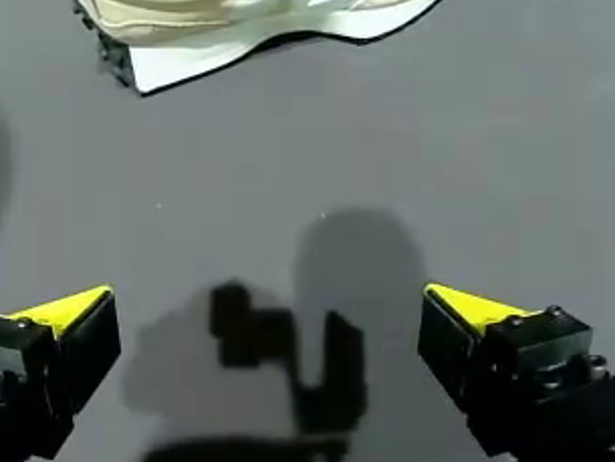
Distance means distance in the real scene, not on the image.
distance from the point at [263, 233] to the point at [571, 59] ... 277 mm
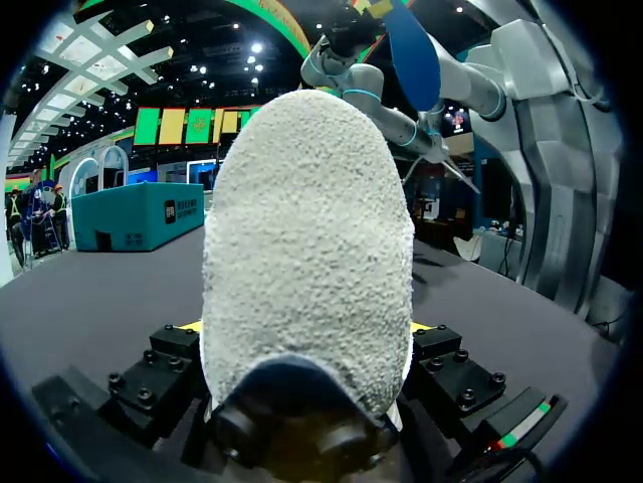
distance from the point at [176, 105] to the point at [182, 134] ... 925 mm
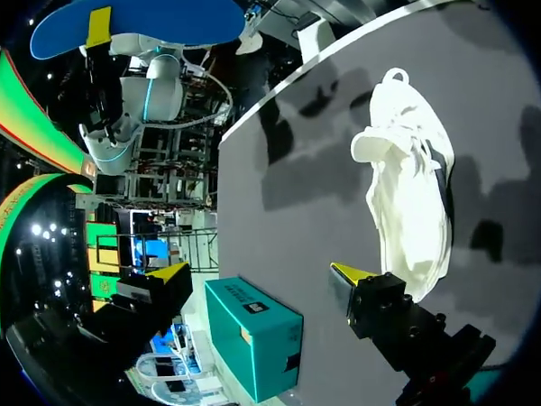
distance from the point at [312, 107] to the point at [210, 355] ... 5637 mm
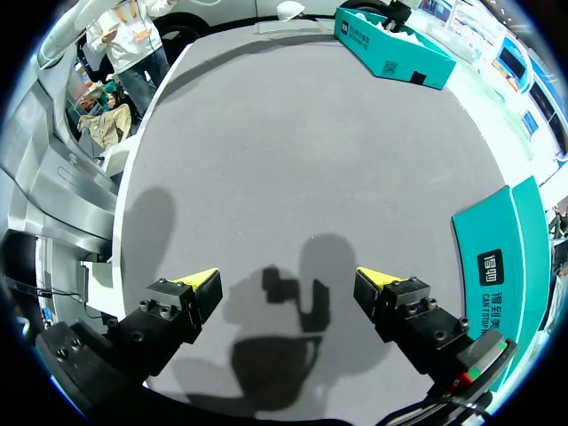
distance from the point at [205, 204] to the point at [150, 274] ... 155 mm
